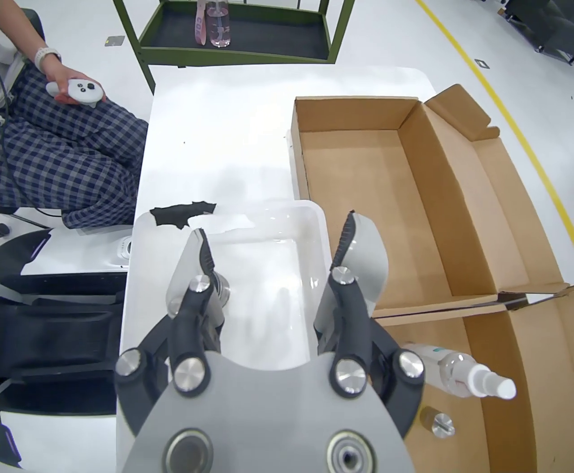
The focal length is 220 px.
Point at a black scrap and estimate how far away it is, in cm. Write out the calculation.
Location: (179, 214)
Edge pixels: (155, 220), (213, 212)
Span in the image = sqrt((213 - 155)^2 + (220 - 212)^2) = 59 px
Real span ≈ 6.3 cm
Depth = focal length * real span / span in the image = 220 * 6.3 / 59 = 23.5 cm
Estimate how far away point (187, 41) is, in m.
0.738
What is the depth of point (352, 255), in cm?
9.7
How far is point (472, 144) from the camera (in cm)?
42.4
